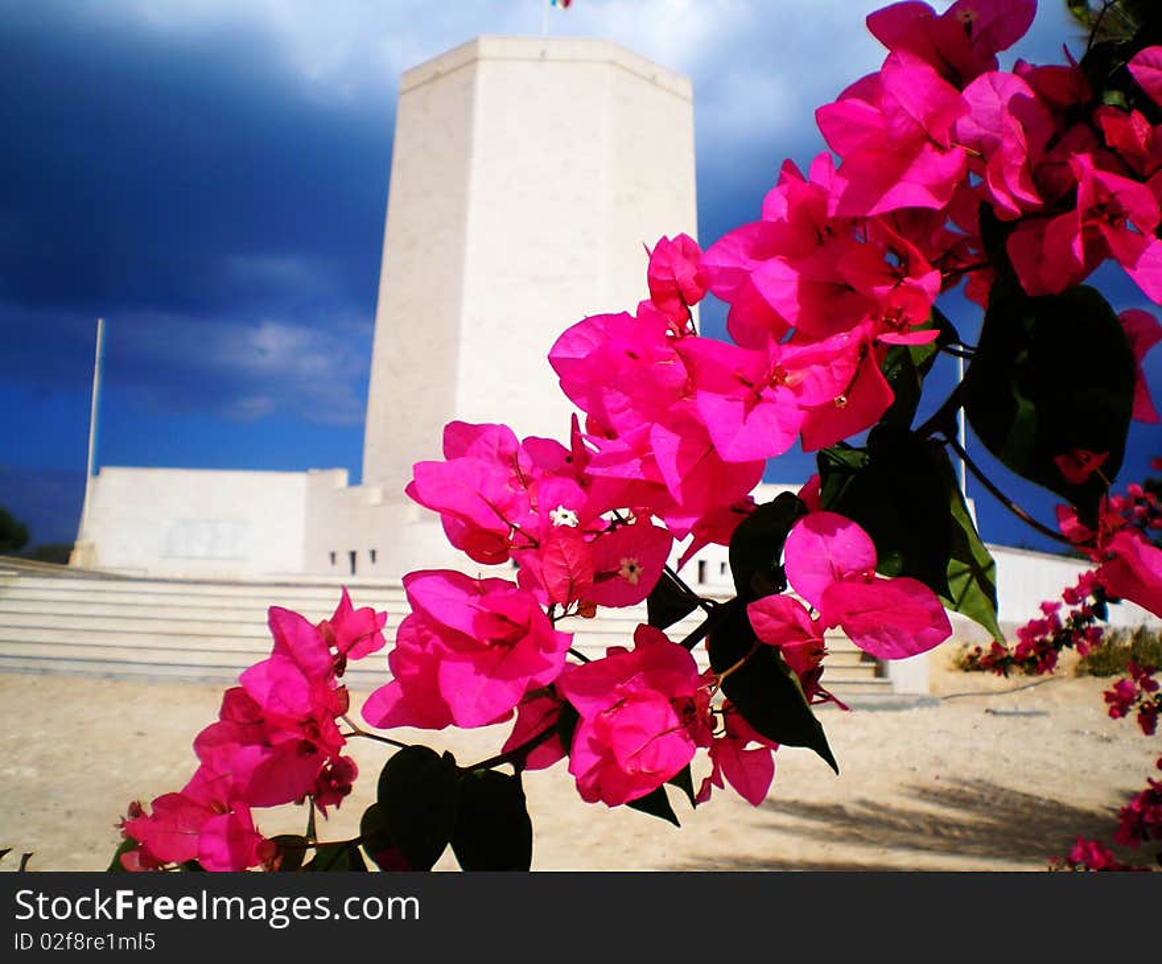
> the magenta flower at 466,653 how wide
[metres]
~0.06m.
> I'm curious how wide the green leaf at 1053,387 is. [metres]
~0.05m.
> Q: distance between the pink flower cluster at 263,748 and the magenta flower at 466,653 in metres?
~0.08m.
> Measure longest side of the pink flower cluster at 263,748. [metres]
~0.11m.
